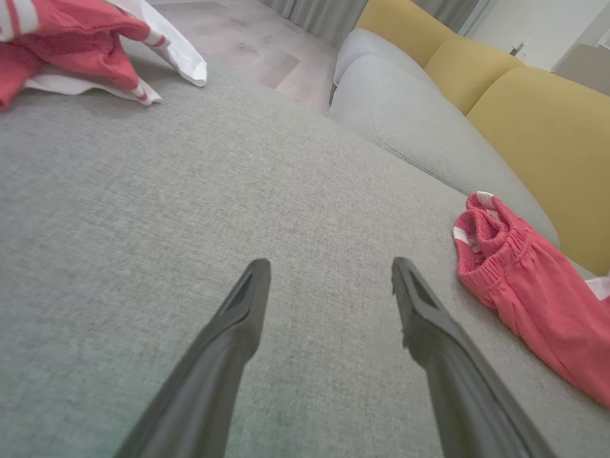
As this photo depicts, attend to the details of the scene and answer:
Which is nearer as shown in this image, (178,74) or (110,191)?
(110,191)

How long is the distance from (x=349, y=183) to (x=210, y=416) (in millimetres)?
217

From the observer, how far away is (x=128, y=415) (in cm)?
10.0

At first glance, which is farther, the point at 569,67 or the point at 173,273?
the point at 569,67

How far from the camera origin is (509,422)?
52 mm

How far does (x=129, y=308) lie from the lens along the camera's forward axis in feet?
0.399

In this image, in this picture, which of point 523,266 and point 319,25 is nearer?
point 523,266

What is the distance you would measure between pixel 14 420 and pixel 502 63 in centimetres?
188.7

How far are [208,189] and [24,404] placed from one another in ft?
0.394

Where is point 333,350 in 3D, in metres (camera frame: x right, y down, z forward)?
(0.013, 0.057, 0.143)

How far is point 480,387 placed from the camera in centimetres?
5.9

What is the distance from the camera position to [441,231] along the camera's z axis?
0.267m

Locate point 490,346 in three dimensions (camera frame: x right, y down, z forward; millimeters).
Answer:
(120, 76, 187)

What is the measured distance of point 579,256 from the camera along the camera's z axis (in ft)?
2.184

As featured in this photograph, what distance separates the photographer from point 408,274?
0.308ft

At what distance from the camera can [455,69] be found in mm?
1827

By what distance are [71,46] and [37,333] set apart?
0.165 metres

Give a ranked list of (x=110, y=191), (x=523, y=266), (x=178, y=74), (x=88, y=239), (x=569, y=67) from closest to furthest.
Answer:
1. (x=88, y=239)
2. (x=110, y=191)
3. (x=523, y=266)
4. (x=178, y=74)
5. (x=569, y=67)

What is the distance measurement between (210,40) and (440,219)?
1699 mm

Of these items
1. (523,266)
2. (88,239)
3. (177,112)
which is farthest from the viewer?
(177,112)

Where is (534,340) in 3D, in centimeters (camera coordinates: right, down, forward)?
(15.6, 7.5, 19.4)

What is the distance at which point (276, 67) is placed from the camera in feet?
5.837

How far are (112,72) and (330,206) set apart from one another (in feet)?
0.493
